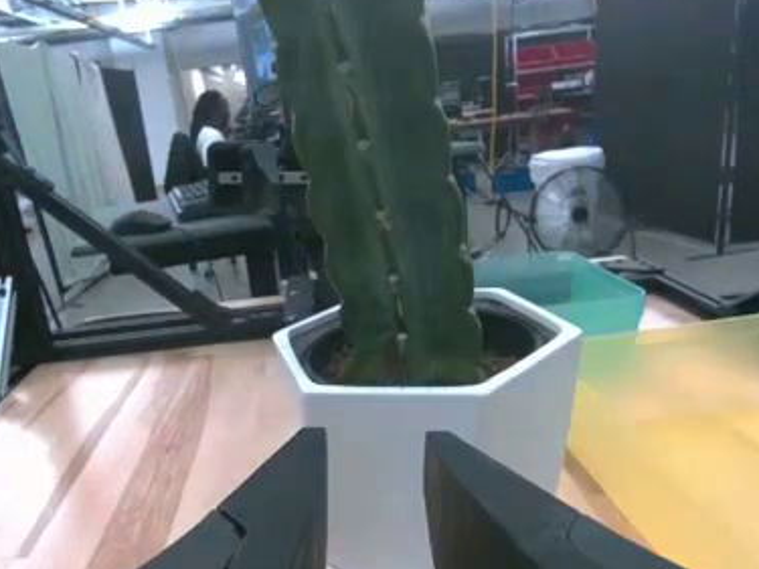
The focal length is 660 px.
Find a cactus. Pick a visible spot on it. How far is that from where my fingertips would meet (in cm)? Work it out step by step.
Where the fingertips would meet: pixel (377, 452), depth: about 10.9 cm
Cactus: pixel (345, 15), depth: about 25.2 cm
Forward = object depth - fingertip depth = 25.2 - 10.9 = 14.3 cm
Right of the fingertips: about 0.2 cm
Down from the fingertips: about -14.4 cm
Distance = sqrt(forward^2 + right^2 + down^2) = sqrt(14.3^2 + 0.2^2 + (-14.4)^2) = 20.3 cm
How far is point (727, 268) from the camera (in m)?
3.469
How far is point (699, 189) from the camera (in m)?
3.716
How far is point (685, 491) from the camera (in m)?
0.390
